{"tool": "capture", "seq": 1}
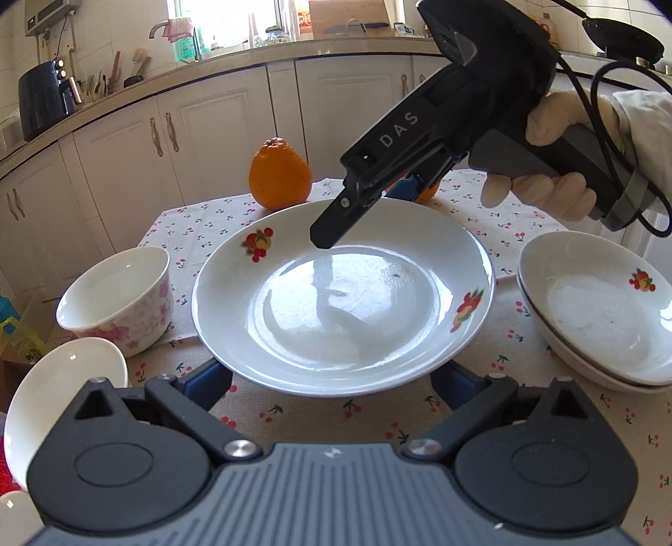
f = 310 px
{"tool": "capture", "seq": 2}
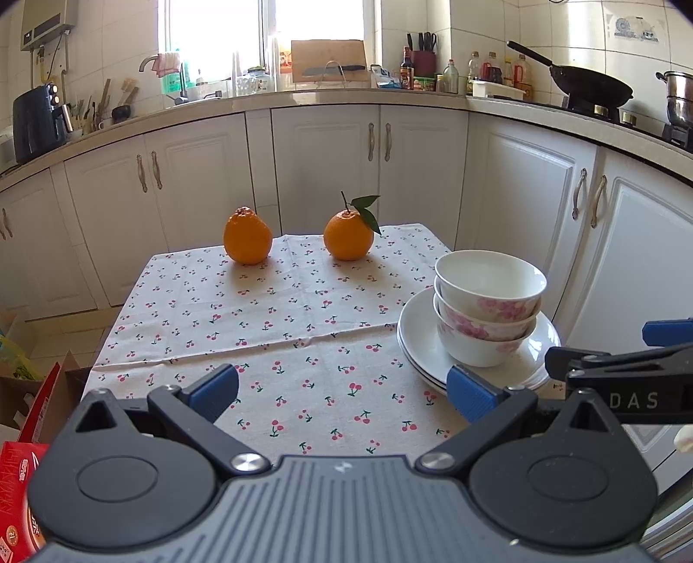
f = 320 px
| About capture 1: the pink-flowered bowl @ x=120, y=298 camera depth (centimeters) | 23.6 |
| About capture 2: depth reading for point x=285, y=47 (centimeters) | 117.6 |
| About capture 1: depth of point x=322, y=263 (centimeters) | 20.8 |
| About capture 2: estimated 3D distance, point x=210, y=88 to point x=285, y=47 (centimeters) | 39.5 |
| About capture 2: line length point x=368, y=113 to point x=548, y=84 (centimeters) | 93.0 |
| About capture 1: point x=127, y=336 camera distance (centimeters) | 18.2 |
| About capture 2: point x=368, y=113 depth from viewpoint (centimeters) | 100.6 |
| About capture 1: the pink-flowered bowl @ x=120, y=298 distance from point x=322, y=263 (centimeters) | 18.9 |
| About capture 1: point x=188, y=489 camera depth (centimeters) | 4.5 |
